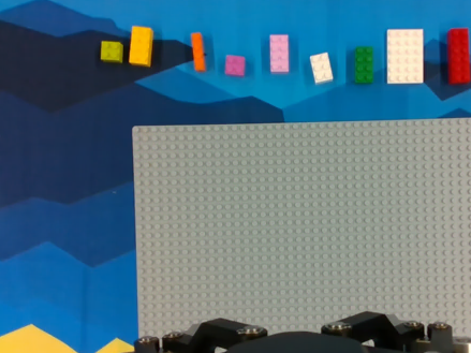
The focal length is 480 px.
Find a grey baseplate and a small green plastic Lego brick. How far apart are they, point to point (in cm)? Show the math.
Grey baseplate: pixel (314, 222), depth ≈ 44.7 cm
Small green plastic Lego brick: pixel (363, 52), depth ≈ 43.7 cm
Gap in the image plane ≈ 16.0 cm
Depth gap = 44.7 - 43.7 = 1.0 cm
Distance = √(gap in the image plane² + depth gap²) = √(16.0² + 1.0²) = 16.0 cm
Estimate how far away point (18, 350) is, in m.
0.45
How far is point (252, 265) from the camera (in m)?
0.45
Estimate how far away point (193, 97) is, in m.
0.45
